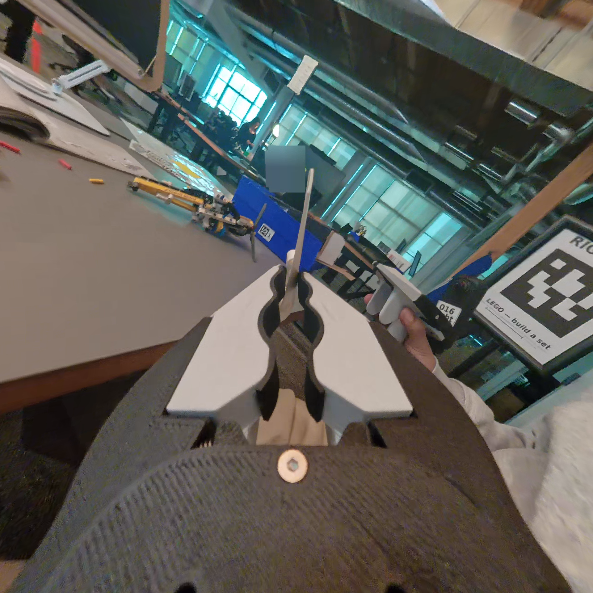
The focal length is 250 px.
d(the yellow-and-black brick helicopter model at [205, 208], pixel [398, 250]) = 3.211 metres
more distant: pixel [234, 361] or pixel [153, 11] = Pixel [153, 11]
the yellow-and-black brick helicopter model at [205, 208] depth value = 0.441 metres
